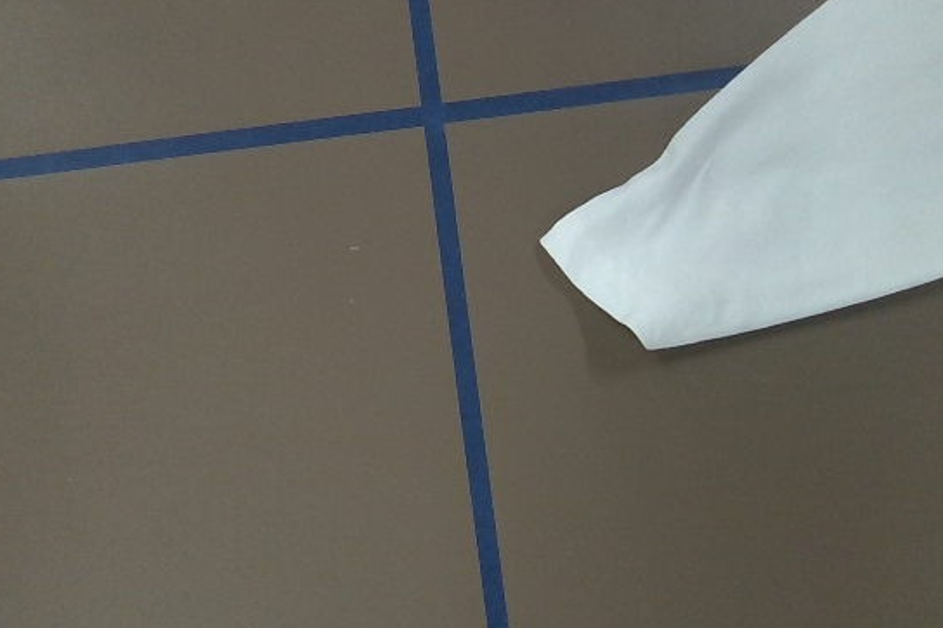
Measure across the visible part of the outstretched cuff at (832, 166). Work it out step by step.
Physical size ≈ 13.3 cm
Endpoints: (749, 64), (928, 282)
Size in the image = √((928 − 749)² + (282 − 64)²) = 282 px
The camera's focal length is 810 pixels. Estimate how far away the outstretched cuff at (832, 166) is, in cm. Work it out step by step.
Depth = focal length × physical size / size in the image = 810 × 13.3 / 282 = 38.2 cm
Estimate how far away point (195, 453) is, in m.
0.39
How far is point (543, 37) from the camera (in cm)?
39.2
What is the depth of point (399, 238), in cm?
38.8
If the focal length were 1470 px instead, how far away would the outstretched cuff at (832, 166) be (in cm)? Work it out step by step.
Depth = focal length × physical size / size in the image = 1470 × 13.3 / 282 = 69.3 cm
